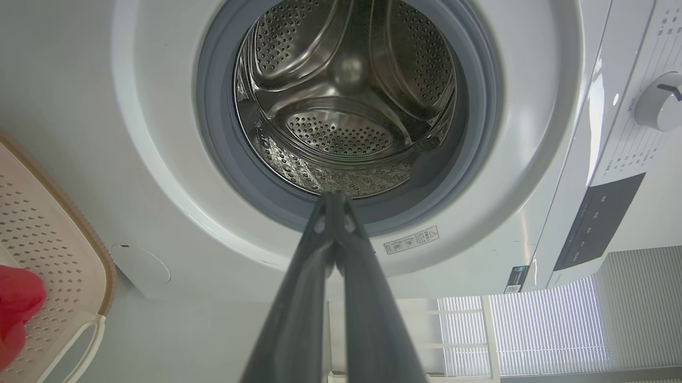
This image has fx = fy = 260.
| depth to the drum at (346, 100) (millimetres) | 672 |
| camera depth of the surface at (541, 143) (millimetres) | 290 |
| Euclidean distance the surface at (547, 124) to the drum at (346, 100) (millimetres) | 469 |
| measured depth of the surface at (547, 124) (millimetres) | 279 |
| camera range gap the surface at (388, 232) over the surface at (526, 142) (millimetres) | 94 |
